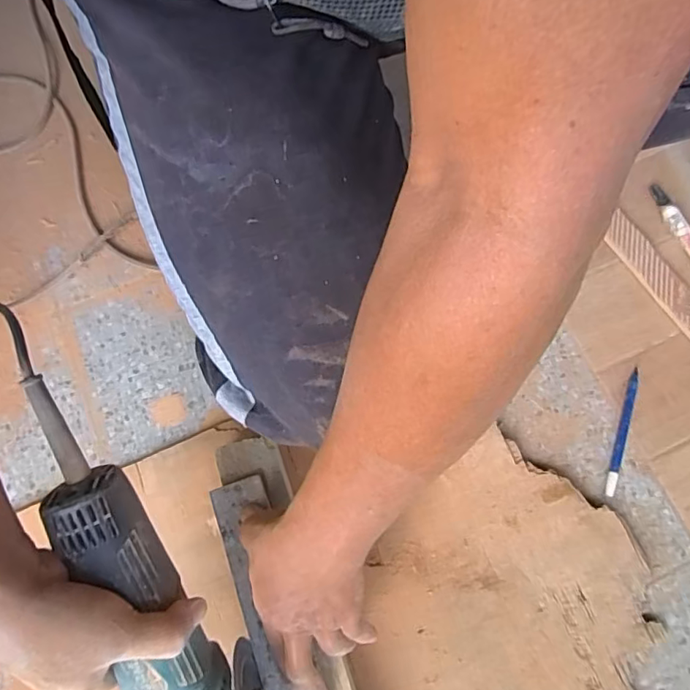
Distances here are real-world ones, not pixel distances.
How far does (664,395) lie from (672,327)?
7.6 cm

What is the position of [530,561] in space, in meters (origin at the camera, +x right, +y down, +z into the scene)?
(0.179, 0.209, 0.509)

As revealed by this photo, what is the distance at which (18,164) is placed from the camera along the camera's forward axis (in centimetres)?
63.7

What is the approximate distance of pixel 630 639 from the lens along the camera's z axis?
49.2cm

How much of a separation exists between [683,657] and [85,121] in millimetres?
859

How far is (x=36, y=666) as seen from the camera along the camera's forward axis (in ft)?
0.96

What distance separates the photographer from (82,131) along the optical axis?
25.05 inches

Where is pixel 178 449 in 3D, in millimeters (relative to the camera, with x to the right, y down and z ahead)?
(-167, 105, 529)

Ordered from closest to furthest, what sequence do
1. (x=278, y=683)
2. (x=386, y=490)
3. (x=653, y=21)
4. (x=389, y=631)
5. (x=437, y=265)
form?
(x=653, y=21) → (x=437, y=265) → (x=386, y=490) → (x=278, y=683) → (x=389, y=631)

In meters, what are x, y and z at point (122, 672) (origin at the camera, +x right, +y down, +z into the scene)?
(-0.148, 0.218, 0.352)

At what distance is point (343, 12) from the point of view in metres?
0.32

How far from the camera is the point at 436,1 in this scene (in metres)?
0.14

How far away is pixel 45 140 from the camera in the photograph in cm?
63.4

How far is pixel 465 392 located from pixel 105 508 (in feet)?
0.82

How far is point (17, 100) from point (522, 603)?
797mm

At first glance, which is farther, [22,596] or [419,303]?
[22,596]

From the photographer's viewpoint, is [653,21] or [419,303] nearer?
[653,21]

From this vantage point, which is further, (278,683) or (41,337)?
(41,337)

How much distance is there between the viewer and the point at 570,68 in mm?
134

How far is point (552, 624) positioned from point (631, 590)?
0.273ft

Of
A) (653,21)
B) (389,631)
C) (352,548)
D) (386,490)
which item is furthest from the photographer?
(389,631)

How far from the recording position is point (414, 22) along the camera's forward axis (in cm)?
15.6

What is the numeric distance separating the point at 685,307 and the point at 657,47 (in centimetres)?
53.3
